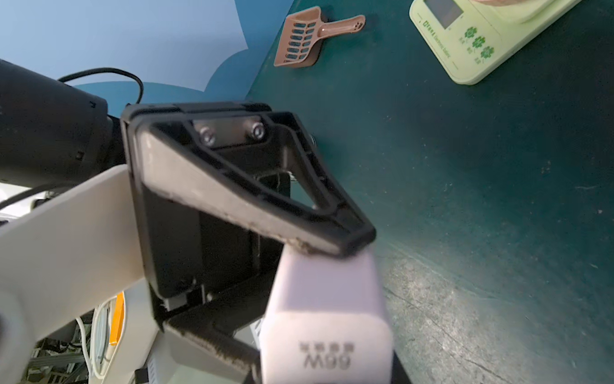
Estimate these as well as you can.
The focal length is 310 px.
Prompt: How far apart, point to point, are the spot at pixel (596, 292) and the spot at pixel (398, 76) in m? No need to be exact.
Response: Approx. 0.27m.

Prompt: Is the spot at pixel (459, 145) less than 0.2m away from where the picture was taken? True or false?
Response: False.

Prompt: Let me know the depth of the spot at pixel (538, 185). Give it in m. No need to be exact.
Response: Approx. 0.24m.

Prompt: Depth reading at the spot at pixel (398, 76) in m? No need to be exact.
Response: Approx. 0.37m.

